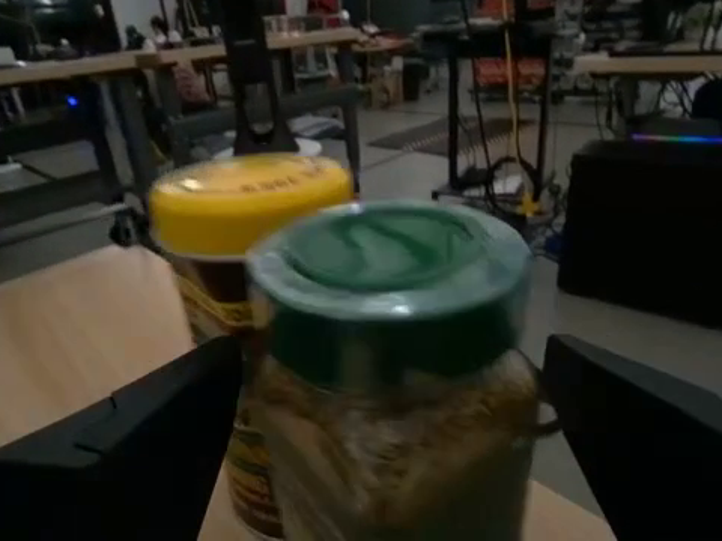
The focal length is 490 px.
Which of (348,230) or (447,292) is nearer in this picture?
(447,292)

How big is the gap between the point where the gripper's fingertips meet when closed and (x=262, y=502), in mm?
73

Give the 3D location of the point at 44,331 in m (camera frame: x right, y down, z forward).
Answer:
(-0.177, 0.034, 0.268)

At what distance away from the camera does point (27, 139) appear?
7.594ft

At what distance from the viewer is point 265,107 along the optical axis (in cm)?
171.7

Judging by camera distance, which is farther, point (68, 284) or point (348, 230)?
point (68, 284)

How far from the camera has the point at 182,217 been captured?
0.112 metres

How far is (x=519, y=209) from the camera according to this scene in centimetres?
242.5

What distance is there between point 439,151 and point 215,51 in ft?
6.552

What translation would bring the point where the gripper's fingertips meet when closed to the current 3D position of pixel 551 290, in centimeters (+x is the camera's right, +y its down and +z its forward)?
(77.8, 6.5, 193.6)

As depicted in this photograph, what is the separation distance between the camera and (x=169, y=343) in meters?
0.257

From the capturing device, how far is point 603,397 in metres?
0.086

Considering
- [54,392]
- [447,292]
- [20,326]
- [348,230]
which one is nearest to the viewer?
[447,292]

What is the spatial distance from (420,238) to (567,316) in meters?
1.952

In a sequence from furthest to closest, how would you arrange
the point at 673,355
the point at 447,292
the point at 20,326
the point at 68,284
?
the point at 673,355, the point at 68,284, the point at 20,326, the point at 447,292

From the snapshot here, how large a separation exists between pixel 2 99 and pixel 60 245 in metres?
0.836

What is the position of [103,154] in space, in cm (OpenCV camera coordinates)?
(-138.5, -62.6, 258.0)

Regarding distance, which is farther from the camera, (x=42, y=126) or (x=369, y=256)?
(x=42, y=126)

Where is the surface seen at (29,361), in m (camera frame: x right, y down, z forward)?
(-0.170, 0.047, 0.244)

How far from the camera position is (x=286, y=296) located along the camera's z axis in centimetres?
8.1

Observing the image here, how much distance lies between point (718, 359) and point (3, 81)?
2.715m

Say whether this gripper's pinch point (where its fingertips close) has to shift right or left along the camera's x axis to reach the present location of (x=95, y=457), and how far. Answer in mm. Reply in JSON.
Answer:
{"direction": "left", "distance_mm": 38}

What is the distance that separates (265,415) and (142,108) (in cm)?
265.7

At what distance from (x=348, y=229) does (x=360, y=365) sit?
0.033 meters

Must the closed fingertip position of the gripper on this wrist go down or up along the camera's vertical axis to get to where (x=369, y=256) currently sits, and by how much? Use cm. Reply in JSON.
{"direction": "up", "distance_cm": 2.1}

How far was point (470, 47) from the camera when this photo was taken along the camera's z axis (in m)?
2.485

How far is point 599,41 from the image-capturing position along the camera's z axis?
87.36 inches
